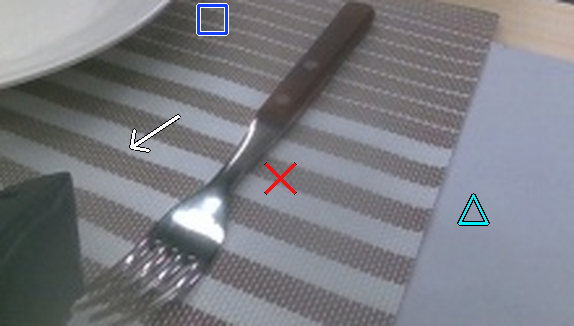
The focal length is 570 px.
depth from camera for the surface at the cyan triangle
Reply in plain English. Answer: The camera is 0.198 m from the surface at the cyan triangle.
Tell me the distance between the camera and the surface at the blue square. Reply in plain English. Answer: That's 0.282 m.
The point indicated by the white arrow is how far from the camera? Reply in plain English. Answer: It's roughly 0.215 m from the lens.
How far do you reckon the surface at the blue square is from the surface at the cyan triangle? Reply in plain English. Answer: Close to 0.159 m.
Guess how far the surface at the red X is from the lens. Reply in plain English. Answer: 0.206 m, roughly.
